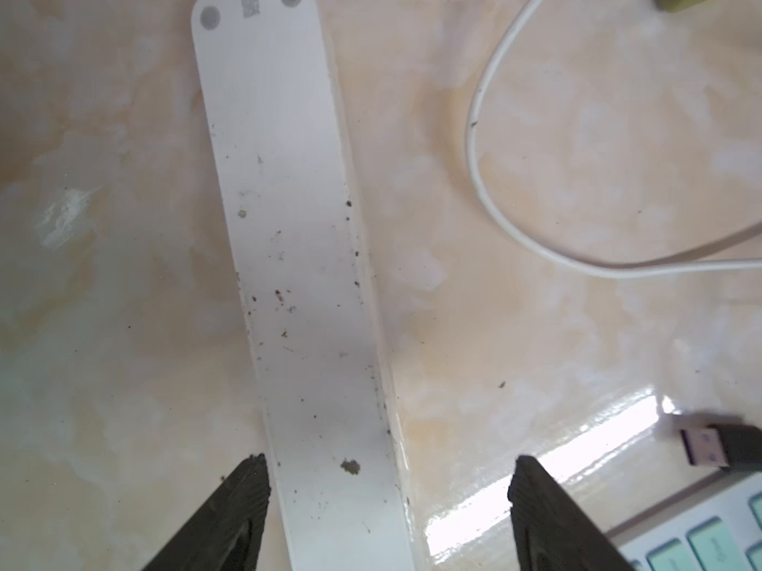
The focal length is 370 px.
What distance along the pointing axis separates the jaws from the white power strip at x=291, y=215? (in m) 0.054 metres more.
Would the gripper have to move left or right to meet the white power strip? Pretty sure it's left.
